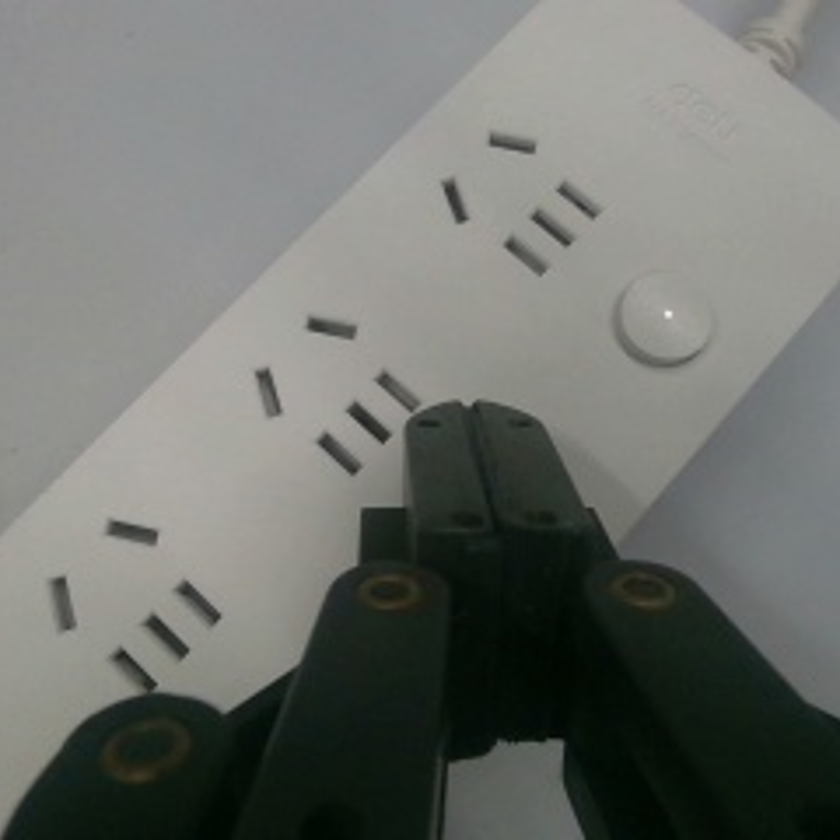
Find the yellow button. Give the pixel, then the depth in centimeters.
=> Not found
